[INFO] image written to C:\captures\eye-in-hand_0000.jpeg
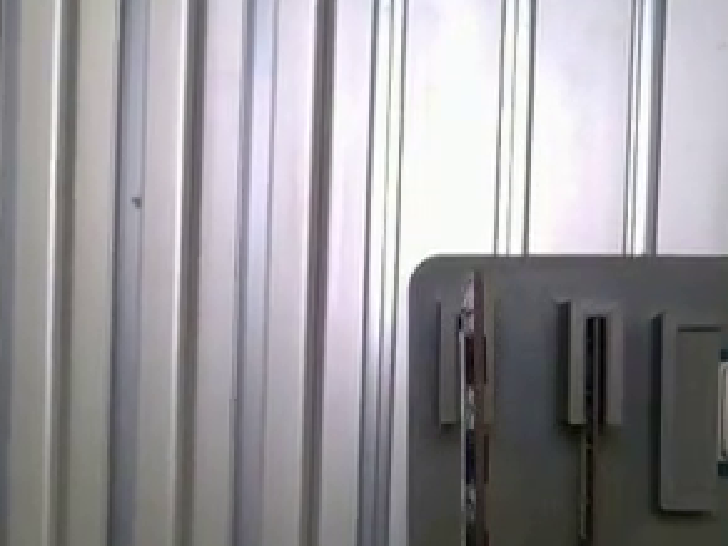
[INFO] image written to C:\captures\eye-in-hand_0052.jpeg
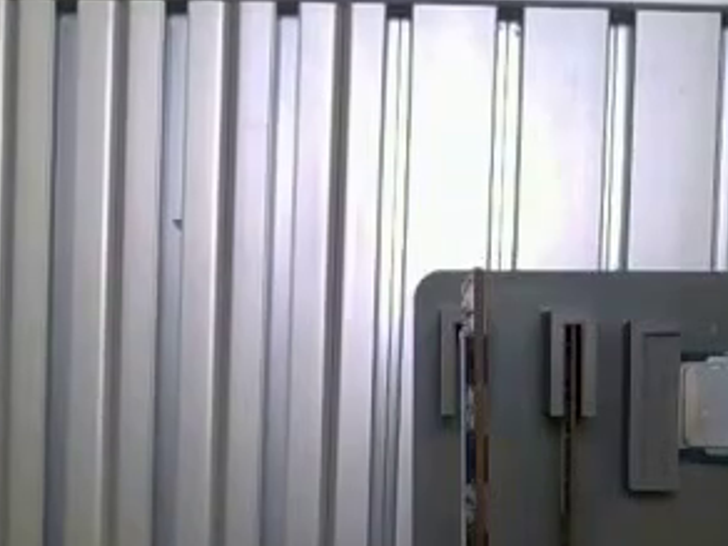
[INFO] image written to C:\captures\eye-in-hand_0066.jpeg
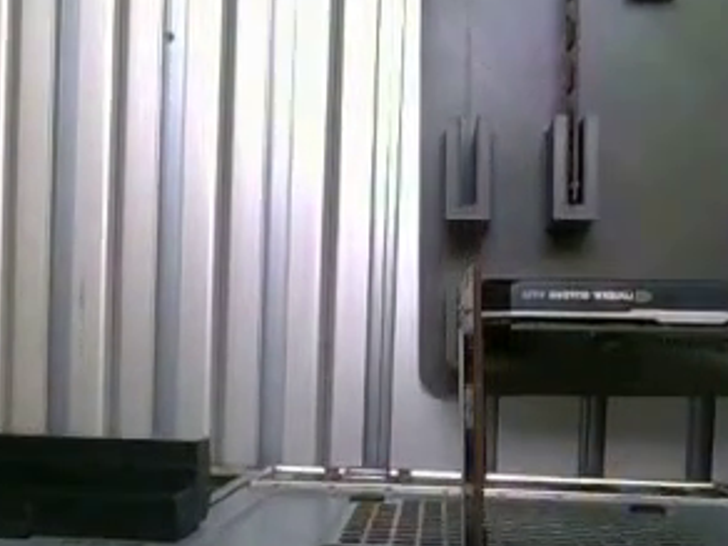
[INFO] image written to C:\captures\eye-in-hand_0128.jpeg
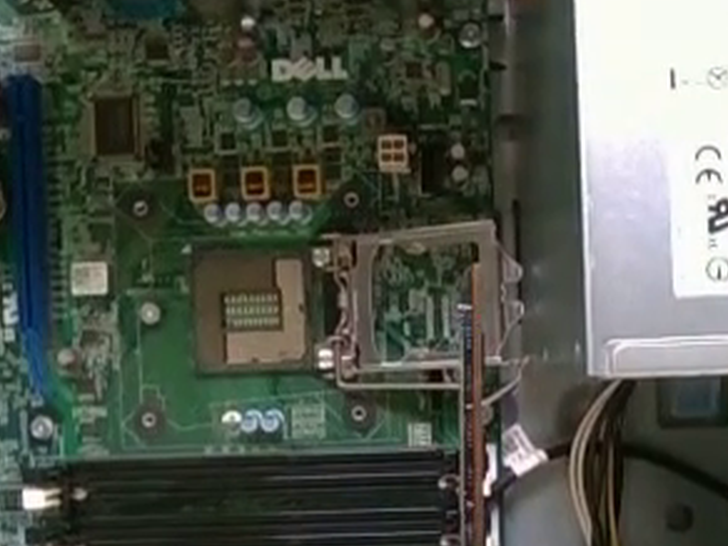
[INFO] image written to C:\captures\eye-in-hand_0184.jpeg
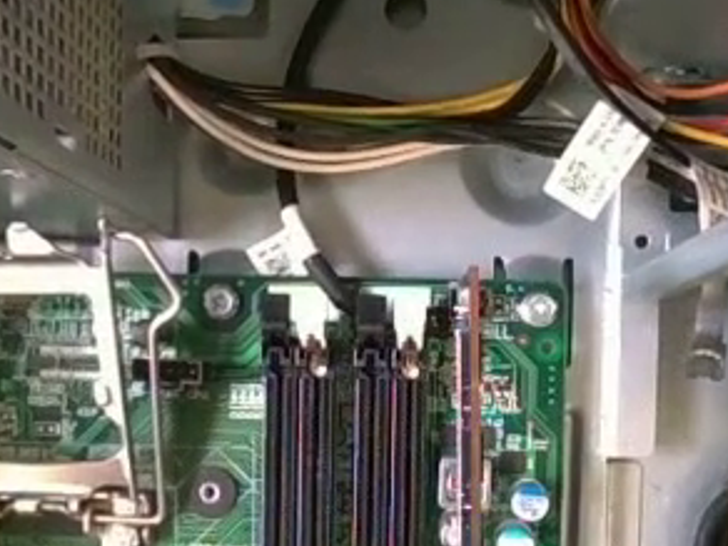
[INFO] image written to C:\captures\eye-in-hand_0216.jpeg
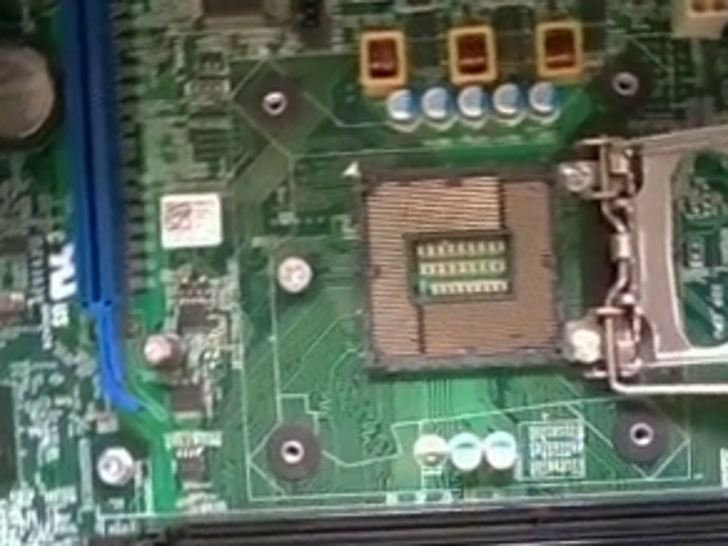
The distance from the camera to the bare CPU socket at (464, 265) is 8.4 in.
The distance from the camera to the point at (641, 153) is 8.2 in.
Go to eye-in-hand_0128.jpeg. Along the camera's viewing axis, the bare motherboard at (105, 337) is 14.0 in out.
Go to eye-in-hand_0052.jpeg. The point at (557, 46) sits 13.9 in from the camera.
